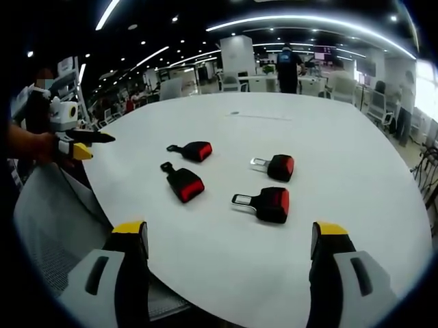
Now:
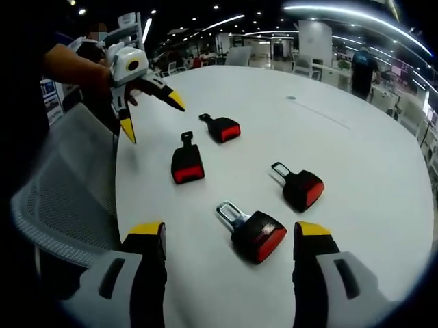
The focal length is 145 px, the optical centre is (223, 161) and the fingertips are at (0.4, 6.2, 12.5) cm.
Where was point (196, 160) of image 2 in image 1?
[193, 177]
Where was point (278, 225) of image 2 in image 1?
[281, 188]
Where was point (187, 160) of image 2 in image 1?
[185, 180]
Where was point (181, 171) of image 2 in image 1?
[186, 189]
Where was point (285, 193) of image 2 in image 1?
[269, 175]
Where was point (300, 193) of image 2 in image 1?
[280, 169]
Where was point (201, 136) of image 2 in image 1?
[179, 162]
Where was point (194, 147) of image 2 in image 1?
[182, 170]
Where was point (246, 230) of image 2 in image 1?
[264, 199]
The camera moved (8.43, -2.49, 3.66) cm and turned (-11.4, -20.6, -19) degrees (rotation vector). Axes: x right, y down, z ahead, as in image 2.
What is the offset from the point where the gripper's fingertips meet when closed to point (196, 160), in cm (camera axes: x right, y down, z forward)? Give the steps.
In image 1: (193, 177)
Lens distortion: small
With the camera's turn undone = (193, 177) rotated by (11.4, 20.6, 19) degrees = (246, 146)
Parallax in x = 246 - 196 = 50 px
Pixels from centre = 246 - 223 = 23 px
Depth = (focal length * move right - pixels from centre * move ahead) / parallax = (145 * 8.43 - 23 * 3.66) / 50 = (1222.35 - 84.18) / 50 = 1138.17 / 50 = 22.8 cm
Right of the camera ≈ -4.4 cm
Down from the camera ≈ -0.1 cm
From the fingertips = (right, down, depth) - fingertips = (-4.4, -0.1, 22.8) - (0.4, 6.2, 12.5) = (-4.8, -6.3, 10.3) cm
Between the fingers? no
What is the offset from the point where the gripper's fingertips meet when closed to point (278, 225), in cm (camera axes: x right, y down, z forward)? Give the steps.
In image 1: (281, 188)
Lens distortion: large, but it mostly cancels out here
With the camera's turn undone = (281, 188) rotated by (11.4, 20.6, 19) degrees = (340, 192)
Parallax in x = 340 - 278 = 62 px
Pixels from centre = 340 - 223 = 117 px
Depth = (focal length * move right - pixels from centre * move ahead) / parallax = (145 * 8.43 - 117 * 3.66) / 62 = (1222.35 - 428.22) / 62 = 794.13 / 62 = 12.8 cm
Right of the camera ≈ 5.5 cm
Down from the camera ≈ 6.5 cm
From the fingertips = (right, down, depth) - fingertips = (5.5, 6.5, 12.8) - (0.4, 6.2, 12.5) = (5.1, 0.3, 0.3) cm
Between the fingers? no
